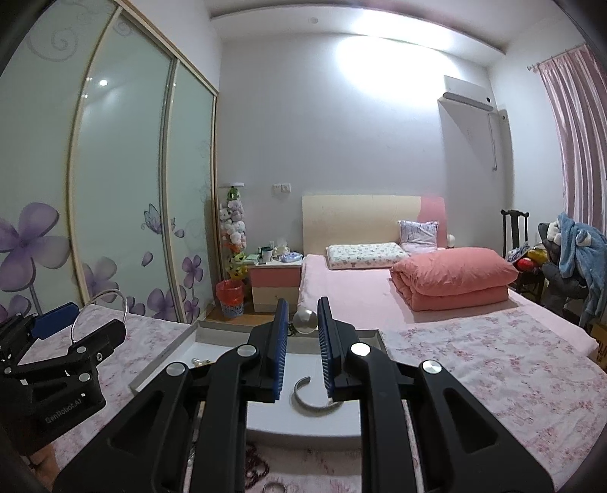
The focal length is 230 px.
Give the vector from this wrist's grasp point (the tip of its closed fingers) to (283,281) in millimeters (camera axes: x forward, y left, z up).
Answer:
(1865, 167, -262)

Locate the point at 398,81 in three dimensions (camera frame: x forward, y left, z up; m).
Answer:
(1.956, -1.051, 1.824)

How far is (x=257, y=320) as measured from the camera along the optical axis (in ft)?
6.292

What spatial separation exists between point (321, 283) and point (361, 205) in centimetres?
98.0

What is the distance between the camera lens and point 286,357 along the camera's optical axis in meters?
0.345

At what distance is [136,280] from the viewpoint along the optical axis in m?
1.124

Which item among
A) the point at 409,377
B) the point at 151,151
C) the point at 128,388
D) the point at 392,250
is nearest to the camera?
the point at 409,377

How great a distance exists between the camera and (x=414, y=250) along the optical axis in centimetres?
190.4

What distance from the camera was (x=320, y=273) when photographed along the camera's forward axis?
5.682ft

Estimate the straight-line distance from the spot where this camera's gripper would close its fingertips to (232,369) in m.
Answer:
0.068

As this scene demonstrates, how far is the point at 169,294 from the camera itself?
57.56 inches

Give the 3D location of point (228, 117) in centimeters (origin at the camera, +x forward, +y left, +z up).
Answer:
(212.2, 79.5, 136.6)

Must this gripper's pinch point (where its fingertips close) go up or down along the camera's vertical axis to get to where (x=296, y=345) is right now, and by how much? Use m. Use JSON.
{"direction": "down", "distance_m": 0.128}

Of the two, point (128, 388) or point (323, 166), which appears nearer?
point (128, 388)

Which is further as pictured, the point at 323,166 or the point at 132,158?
the point at 323,166

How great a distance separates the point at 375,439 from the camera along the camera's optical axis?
40 mm

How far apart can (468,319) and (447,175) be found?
7.498 feet

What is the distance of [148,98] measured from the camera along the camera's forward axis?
106.6 centimetres

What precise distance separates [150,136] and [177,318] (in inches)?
52.04

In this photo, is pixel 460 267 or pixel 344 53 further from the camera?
pixel 344 53

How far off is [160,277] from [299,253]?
4.325 ft

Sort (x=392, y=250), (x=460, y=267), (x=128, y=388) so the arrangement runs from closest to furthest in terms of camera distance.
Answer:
(x=128, y=388) < (x=460, y=267) < (x=392, y=250)

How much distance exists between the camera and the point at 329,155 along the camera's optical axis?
2.154m

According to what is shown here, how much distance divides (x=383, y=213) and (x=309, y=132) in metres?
1.076

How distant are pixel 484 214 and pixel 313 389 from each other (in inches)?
113.30

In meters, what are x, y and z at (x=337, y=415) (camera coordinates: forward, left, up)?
(0.222, -0.040, -0.199)

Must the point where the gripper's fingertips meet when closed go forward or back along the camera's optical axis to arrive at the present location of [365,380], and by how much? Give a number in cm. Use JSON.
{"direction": "back", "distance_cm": 6.5}
